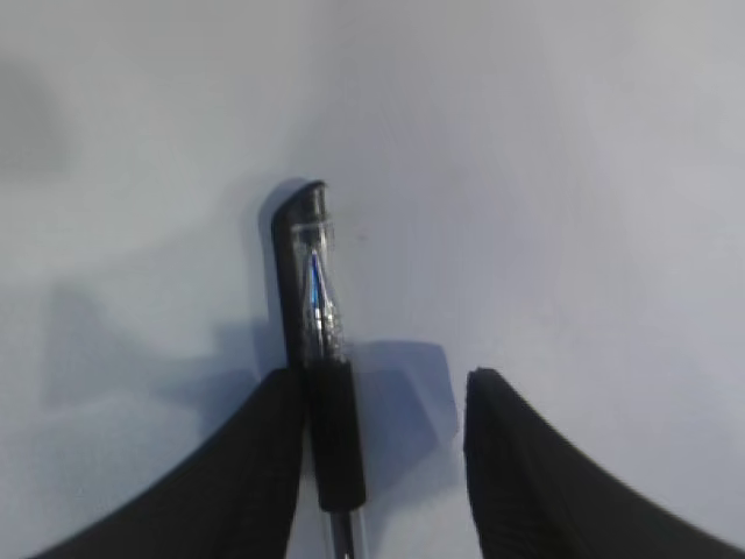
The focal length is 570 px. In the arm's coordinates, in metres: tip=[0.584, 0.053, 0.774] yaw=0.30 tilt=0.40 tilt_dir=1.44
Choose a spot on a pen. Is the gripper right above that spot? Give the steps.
Pen: at (320, 351)
Spot straight below the gripper: (381, 407)
Error right in the picture ≈ -0.014 m
Error up in the picture ≈ 0.013 m
Picture right, in the arm's axes = (cos(yaw), sin(yaw)) = (cos(0.30), sin(0.30)) = (0.955, 0.296)
Picture up, in the arm's axes = (-sin(yaw), cos(yaw)) = (-0.296, 0.955)
Move = error right · picture right + error up · picture up = -0.014 · (0.955, 0.296) + 0.013 · (-0.296, 0.955) = (-0.017, 0.008) m
Goal = tip + move = (0.584, 0.053) + (-0.017, 0.008) = (0.567, 0.061) m
Distance to move = √((-0.017)² + 0.008²) = 0.019 m
Lined up (within 0.02 m)? 0.019 < 0.02, so yes
